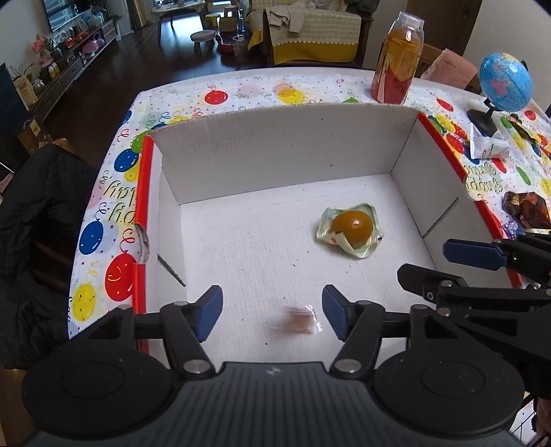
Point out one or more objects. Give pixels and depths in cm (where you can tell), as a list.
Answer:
- tall bottle (398,58): 32.5 cm
- globe (505,83)
- brown foil packet (527,210)
- white carton (489,146)
- small clear-wrapped snack (299,320)
- cardboard box (282,151): 25.5 cm

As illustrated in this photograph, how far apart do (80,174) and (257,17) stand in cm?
200.4

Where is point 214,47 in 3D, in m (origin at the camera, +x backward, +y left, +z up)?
(-2.165, 0.616, 1.905)

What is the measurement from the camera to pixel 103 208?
28.2 centimetres

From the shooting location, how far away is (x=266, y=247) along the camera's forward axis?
0.864 ft

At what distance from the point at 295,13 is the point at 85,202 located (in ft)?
5.796

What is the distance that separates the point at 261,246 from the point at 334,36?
76.37 inches

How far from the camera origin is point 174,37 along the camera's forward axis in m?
2.429

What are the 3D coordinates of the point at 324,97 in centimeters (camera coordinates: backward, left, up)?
(-40.5, -9.0, 23.3)

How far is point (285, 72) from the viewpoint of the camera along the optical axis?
45.1cm

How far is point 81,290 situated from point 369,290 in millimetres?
315

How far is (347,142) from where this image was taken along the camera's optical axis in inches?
10.22

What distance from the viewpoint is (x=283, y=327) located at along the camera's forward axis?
0.224 metres

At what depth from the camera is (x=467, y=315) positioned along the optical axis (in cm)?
7.9

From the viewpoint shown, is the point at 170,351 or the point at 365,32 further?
the point at 365,32

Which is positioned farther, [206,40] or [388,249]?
[206,40]

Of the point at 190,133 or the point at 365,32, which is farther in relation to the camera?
the point at 365,32

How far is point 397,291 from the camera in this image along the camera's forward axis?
24.1cm
